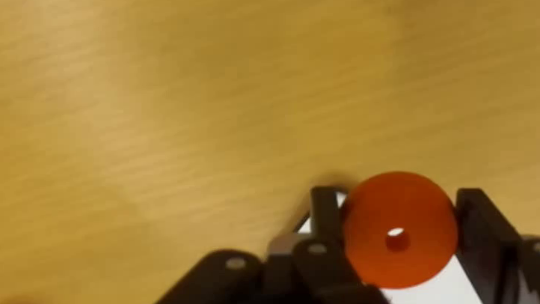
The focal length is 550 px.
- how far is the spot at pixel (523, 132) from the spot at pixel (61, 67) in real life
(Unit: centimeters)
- That's roughly 19.6 cm.
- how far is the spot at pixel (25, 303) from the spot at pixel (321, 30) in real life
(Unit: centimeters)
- That's roughly 21.0 cm.
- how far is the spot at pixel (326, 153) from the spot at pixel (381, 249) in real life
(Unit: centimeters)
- That's roughly 8.6 cm.
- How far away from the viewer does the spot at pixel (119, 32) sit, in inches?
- 8.6 in, roughly.
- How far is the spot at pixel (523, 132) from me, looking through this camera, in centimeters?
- I'd say 23.3 cm.
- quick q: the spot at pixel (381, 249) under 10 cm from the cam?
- No.
